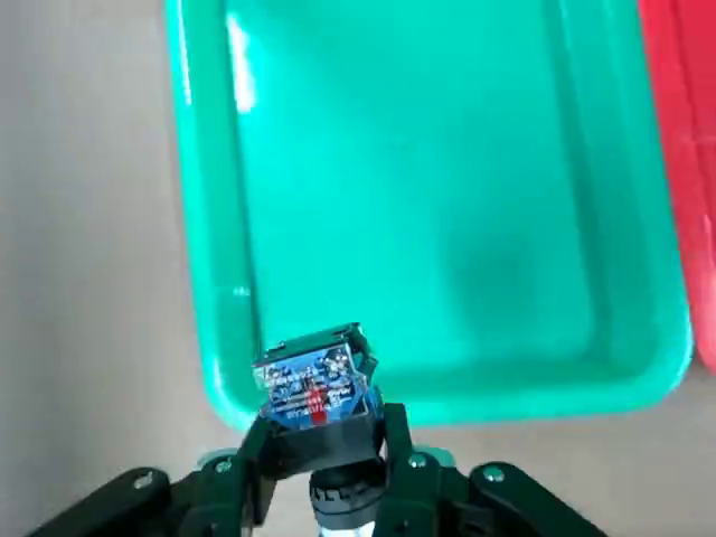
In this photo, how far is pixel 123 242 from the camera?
31.5cm

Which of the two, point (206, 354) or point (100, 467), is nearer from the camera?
point (206, 354)

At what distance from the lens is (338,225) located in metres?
0.277

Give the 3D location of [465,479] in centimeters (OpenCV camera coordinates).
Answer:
(2.6, 5.2, 10.6)

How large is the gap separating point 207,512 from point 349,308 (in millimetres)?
192

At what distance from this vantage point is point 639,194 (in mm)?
217

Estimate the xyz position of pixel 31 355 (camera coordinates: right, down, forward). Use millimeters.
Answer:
(-251, 65, 329)

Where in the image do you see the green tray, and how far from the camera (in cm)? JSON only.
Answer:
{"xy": [436, 214], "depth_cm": 26.3}

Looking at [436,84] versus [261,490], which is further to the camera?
[436,84]

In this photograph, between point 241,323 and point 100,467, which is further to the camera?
point 100,467

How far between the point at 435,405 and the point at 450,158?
0.473ft

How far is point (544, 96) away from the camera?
25.1cm

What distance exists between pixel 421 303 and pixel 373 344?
39 millimetres

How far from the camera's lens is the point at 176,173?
30.7 centimetres

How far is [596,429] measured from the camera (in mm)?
242

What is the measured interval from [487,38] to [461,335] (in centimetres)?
17.9

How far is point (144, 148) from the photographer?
1.028 ft

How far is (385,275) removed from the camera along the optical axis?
0.880 ft
